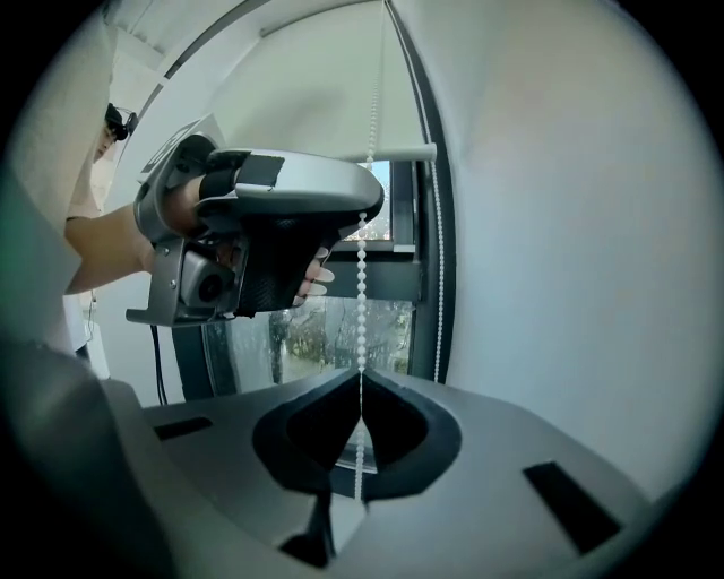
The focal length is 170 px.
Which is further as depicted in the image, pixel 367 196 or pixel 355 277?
pixel 355 277

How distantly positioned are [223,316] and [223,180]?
0.104 m

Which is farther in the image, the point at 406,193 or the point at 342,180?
the point at 406,193

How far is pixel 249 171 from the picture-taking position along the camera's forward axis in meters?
0.082

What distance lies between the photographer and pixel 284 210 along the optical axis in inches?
3.93

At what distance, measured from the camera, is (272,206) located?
96 millimetres

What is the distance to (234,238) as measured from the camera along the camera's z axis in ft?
0.373

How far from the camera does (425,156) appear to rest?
99 millimetres

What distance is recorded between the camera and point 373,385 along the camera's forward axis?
0.070m

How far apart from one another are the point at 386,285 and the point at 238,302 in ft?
0.666

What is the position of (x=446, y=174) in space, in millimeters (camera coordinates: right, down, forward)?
(113, -152, 193)

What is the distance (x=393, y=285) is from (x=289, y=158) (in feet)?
0.708

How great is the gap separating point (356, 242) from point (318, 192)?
171 mm

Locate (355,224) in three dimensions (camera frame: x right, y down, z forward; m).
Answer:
(-0.005, -0.045, 0.118)

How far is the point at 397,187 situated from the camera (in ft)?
0.806

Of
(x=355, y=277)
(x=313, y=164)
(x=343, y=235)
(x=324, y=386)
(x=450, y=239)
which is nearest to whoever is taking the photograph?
(x=324, y=386)

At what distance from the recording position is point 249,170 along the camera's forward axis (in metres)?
0.082
